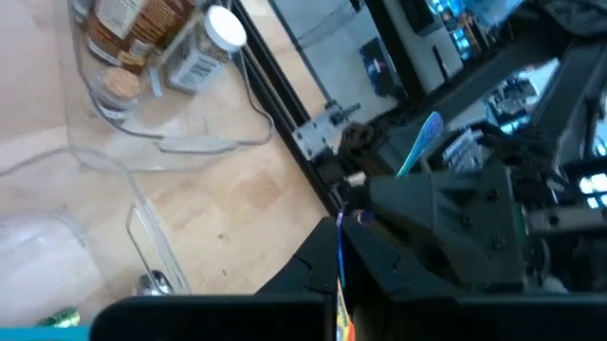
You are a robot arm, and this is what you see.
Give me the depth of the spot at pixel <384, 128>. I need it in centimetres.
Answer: 44.1 centimetres
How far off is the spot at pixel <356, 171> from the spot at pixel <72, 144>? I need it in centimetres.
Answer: 35.5 centimetres
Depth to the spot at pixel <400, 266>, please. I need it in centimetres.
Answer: 6.8 centimetres
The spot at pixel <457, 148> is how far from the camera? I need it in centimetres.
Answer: 82.4 centimetres
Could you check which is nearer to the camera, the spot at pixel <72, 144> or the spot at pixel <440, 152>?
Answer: the spot at pixel <72, 144>
